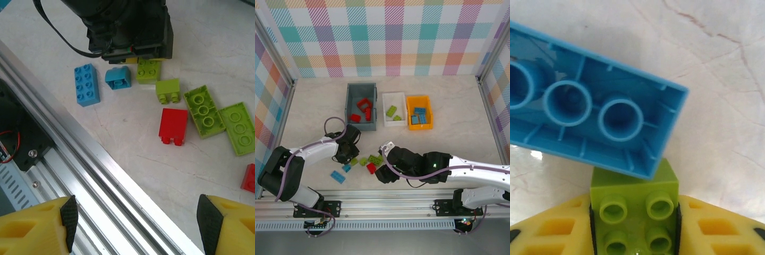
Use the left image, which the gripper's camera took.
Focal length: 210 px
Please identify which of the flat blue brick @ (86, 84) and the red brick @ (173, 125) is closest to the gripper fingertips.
the red brick
